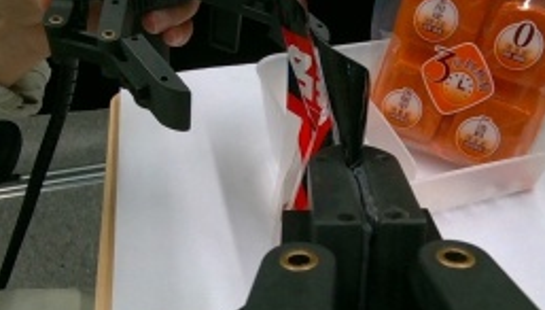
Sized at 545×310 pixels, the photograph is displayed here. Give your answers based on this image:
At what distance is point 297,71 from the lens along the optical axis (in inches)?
6.03

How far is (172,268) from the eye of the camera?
1.120ft

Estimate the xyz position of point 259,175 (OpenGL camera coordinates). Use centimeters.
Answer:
(-1.0, -1.8, -41.3)

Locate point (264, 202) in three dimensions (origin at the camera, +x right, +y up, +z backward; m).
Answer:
(-0.006, -0.040, -0.387)

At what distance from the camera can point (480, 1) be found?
34.4 centimetres

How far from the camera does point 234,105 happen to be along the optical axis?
1.639ft

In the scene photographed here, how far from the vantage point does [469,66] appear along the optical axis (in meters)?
0.362

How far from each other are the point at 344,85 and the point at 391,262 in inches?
2.14

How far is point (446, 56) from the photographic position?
1.207 feet

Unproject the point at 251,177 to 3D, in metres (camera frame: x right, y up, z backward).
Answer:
(-0.018, -0.020, -0.412)

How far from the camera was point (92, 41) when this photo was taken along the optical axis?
0.206 meters

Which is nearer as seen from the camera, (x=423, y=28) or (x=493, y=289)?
(x=493, y=289)

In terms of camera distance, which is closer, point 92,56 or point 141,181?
point 92,56

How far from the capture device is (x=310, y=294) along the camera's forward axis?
0.063m

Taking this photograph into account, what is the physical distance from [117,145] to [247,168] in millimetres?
132

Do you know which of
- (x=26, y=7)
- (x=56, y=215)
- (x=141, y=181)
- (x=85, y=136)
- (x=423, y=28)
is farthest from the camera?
(x=85, y=136)

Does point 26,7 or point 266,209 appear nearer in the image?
point 26,7

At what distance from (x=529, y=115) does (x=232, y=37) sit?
0.815ft

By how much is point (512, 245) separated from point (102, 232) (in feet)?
1.036

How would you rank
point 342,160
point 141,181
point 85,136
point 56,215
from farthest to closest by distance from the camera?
point 85,136 → point 56,215 → point 141,181 → point 342,160

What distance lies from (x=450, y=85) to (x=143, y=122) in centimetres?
29.9

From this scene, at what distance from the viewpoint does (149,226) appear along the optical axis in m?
0.375

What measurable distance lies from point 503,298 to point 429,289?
10 millimetres
